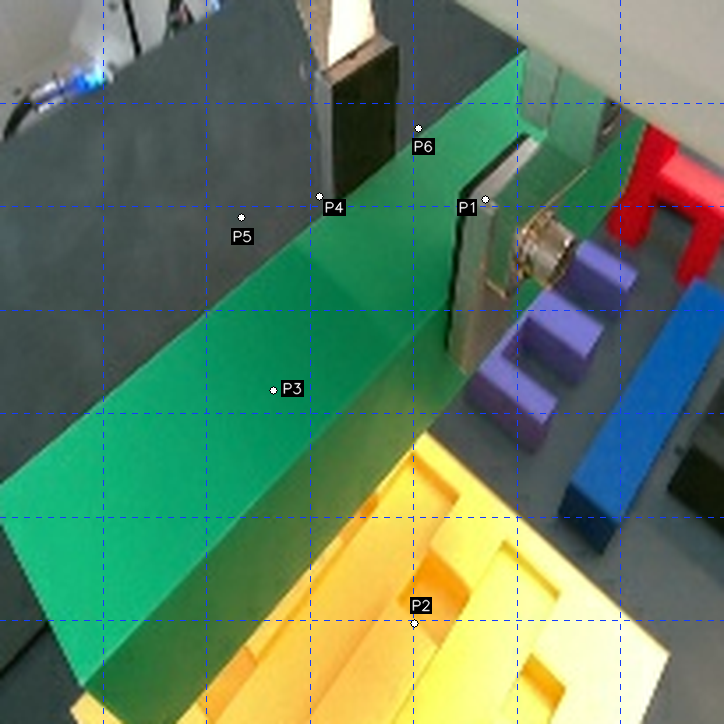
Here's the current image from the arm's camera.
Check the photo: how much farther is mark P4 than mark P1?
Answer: ~0.375 metres
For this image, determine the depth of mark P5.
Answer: ~0.444 metres
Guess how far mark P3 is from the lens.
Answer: ~0.115 metres
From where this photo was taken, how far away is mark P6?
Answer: ~0.541 metres
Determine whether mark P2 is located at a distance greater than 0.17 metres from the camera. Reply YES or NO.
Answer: YES
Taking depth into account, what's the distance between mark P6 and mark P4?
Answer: ~0.126 metres
